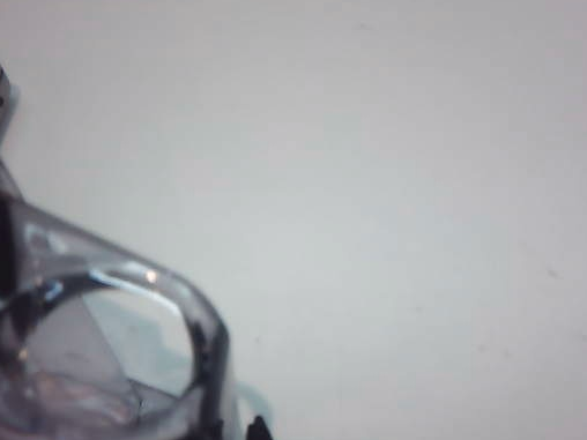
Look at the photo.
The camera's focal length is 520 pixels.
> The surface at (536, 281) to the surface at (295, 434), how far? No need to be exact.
around 0.10 metres
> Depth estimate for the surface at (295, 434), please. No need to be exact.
around 0.15 metres
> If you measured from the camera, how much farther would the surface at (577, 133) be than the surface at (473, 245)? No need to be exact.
around 0.03 metres
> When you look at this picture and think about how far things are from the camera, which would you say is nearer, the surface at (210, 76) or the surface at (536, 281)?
the surface at (536, 281)
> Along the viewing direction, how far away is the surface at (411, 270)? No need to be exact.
around 0.18 metres
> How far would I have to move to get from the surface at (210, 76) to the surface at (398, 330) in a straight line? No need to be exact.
around 0.15 metres
